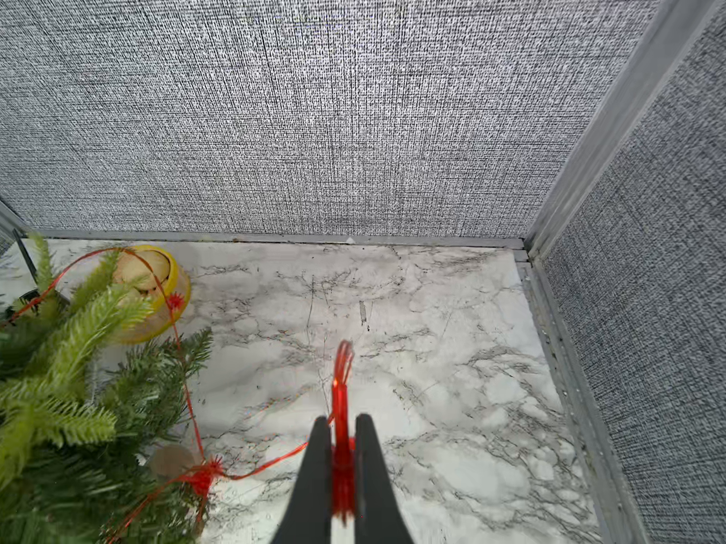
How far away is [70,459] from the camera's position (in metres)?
0.203

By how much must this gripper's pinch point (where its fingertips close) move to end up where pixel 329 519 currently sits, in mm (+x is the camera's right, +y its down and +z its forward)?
(-3, 11, -18)

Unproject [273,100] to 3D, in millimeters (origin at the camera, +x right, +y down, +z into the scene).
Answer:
(-137, -242, 447)

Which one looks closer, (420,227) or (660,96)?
(660,96)

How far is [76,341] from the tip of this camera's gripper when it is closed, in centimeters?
17.0

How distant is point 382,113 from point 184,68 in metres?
0.294

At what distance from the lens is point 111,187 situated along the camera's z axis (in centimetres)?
58.5

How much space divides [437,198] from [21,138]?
2.569 feet

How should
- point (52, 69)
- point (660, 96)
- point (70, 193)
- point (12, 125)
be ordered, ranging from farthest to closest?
point (70, 193) > point (12, 125) > point (52, 69) > point (660, 96)

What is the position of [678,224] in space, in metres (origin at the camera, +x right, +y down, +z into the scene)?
(0.375, -0.053, 0.390)

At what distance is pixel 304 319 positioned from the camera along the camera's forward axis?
0.549 meters

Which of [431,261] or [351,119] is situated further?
[431,261]

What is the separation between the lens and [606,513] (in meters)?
0.405

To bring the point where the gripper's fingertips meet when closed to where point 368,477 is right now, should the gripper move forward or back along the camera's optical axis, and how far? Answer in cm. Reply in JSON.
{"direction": "back", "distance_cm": 2.5}

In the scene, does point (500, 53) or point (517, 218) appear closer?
point (500, 53)

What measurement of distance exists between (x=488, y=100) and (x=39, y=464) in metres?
0.583

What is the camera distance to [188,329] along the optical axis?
21.16 inches

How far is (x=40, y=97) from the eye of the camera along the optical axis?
1.503ft

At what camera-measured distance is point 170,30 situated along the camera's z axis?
0.381m

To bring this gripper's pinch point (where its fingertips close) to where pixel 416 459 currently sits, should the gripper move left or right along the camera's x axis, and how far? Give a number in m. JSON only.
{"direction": "right", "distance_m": 0.077}

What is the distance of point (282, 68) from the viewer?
413mm

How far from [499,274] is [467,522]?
0.376 meters

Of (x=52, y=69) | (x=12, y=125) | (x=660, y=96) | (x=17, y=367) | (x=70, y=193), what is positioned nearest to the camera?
(x=17, y=367)

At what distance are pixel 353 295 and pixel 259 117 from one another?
0.325 m

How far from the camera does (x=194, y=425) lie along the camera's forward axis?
431mm

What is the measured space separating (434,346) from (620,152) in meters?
0.380

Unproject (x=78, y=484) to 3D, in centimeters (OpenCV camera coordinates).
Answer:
(-19.3, 13.5, 19.6)
